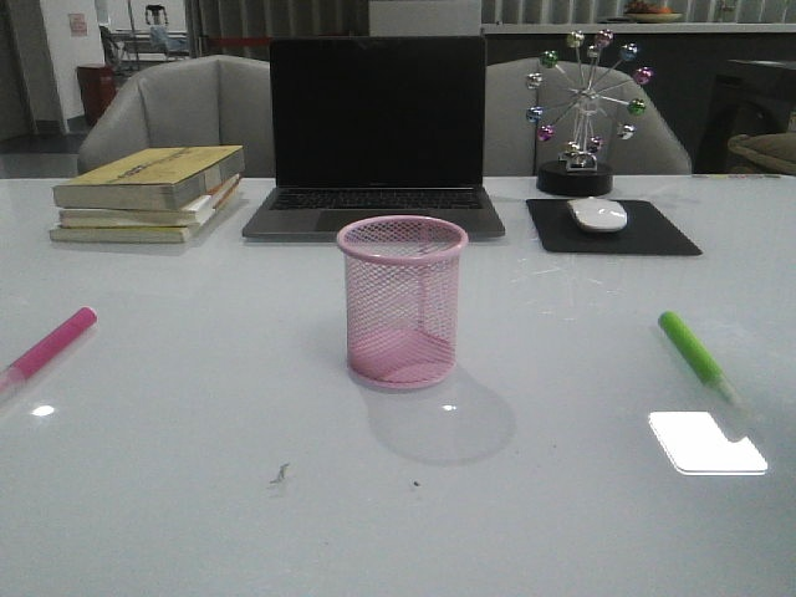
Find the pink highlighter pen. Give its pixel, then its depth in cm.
(87, 317), 49.7 cm
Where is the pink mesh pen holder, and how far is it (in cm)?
(403, 273), 38.5 cm
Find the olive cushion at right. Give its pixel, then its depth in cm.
(777, 151), 154.8 cm
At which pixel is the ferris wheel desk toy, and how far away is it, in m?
(597, 83), 1.131 m
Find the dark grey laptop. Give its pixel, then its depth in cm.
(365, 127), 86.9 cm
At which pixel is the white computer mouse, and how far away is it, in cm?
(597, 214), 70.7 cm
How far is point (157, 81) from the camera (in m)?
1.218
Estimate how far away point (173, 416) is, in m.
0.401
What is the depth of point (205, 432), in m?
0.384
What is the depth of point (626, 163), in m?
1.059
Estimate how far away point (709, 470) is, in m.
0.348
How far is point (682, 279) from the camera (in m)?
0.599
